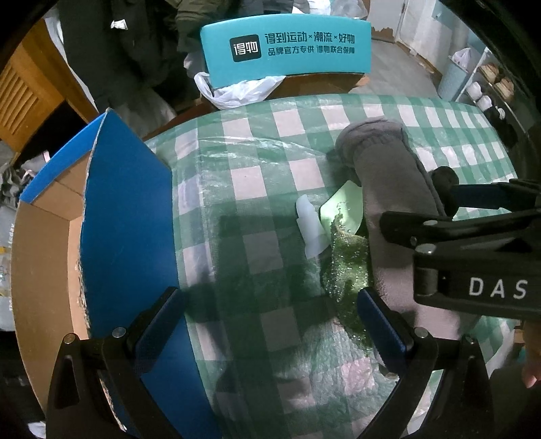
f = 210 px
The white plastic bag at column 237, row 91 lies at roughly 320 mm from the camera.
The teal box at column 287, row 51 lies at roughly 276 mm from the camera.
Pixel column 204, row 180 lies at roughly 193 mm from the camera.
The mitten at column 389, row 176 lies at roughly 129 mm from the camera.
